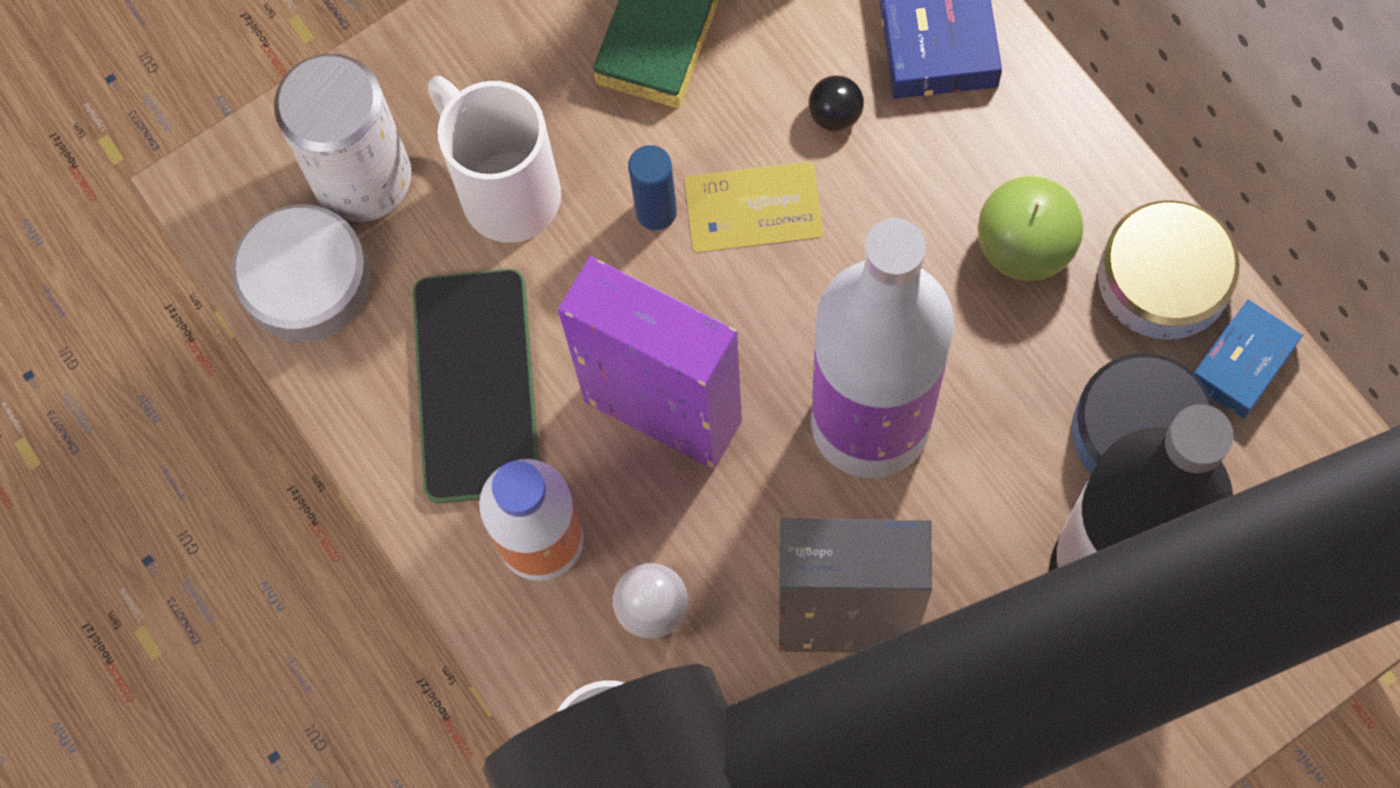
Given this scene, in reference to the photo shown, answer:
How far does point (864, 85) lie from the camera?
1.434 meters

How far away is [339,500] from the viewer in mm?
2101

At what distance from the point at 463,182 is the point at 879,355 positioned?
0.318 m

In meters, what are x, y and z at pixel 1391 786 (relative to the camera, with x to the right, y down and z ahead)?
(0.638, 0.362, 1.983)

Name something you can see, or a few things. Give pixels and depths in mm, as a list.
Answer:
- card [753,206]: 1410 mm

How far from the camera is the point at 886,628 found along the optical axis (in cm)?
124.6

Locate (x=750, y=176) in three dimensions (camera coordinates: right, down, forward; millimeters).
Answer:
(33, -143, 1416)

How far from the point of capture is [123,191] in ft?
7.246

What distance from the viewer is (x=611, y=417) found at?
137.0 cm

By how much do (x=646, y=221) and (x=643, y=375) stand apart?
186mm

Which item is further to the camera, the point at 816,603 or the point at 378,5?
the point at 378,5

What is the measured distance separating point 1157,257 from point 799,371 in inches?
9.31

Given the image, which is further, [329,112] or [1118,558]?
[329,112]

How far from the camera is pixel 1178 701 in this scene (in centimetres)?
79.1

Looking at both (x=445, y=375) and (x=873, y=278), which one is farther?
(x=445, y=375)

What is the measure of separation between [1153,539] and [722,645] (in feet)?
1.792

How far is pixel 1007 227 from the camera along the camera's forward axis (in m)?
1.340

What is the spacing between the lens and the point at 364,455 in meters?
1.368
